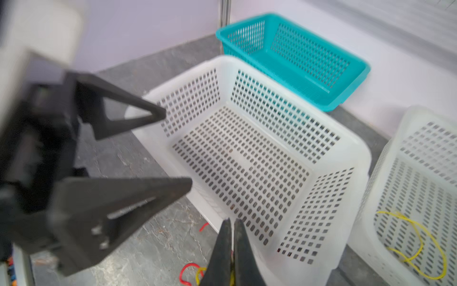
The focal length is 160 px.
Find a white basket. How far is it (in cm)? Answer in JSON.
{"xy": [276, 165], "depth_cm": 35.4}
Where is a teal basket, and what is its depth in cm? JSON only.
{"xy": [322, 73], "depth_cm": 49.5}
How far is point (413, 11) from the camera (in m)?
0.329
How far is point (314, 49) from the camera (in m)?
0.487
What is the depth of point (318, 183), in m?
0.310
